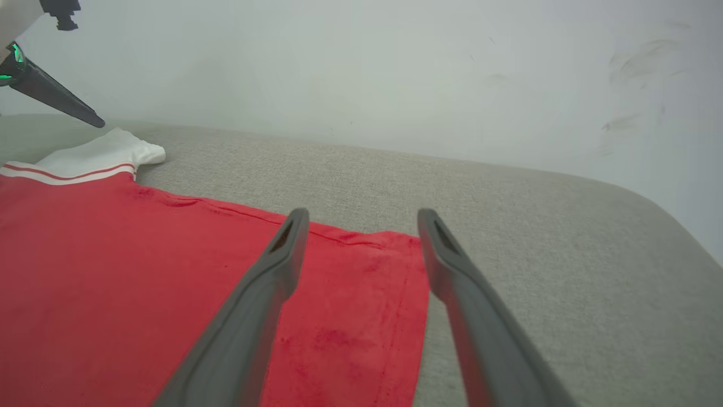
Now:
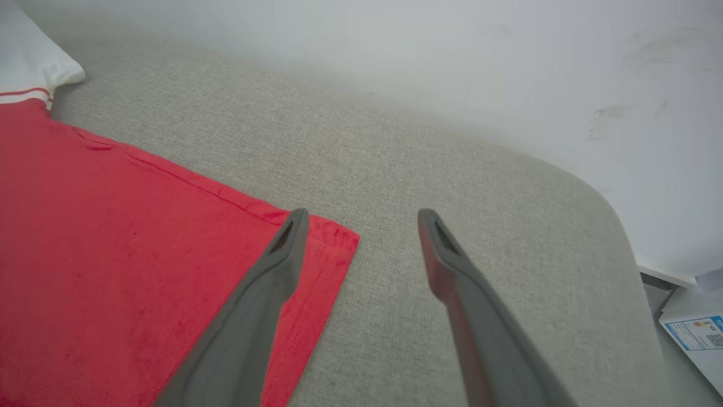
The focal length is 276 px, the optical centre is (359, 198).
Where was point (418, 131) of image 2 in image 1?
[451, 164]
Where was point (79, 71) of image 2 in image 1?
[162, 153]
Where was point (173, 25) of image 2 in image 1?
[216, 126]
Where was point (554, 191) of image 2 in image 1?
[594, 194]
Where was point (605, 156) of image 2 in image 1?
[625, 167]
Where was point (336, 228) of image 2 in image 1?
[409, 239]
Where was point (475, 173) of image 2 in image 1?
[516, 188]
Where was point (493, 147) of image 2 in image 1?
[521, 168]
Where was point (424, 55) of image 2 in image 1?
[435, 112]
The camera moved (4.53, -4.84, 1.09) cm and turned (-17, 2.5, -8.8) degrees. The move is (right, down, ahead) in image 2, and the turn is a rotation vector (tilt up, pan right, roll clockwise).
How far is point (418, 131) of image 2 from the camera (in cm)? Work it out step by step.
Same point in image 1: (451, 164)
Lens distortion: small
With the camera's turn undone = (451, 164) rotated by (17, -2.5, 8.8) degrees = (455, 92)
Shift in y = 92 - 131 = -39 px
Pixels from centre = 92 - 198 = -106 px
Depth = (focal length * move down - pixels from centre * move ahead) / shift = (276 * (-4.84) - (-106) * 1.09) / (-39) = (-1335.84 - (-115.54)) / (-39) = -1220.3 / (-39) = 31.3 cm
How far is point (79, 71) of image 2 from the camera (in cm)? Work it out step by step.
Same point in image 1: (162, 153)
Lens distortion: too large to triangulate
Depth by eye ≈ 24.6 cm
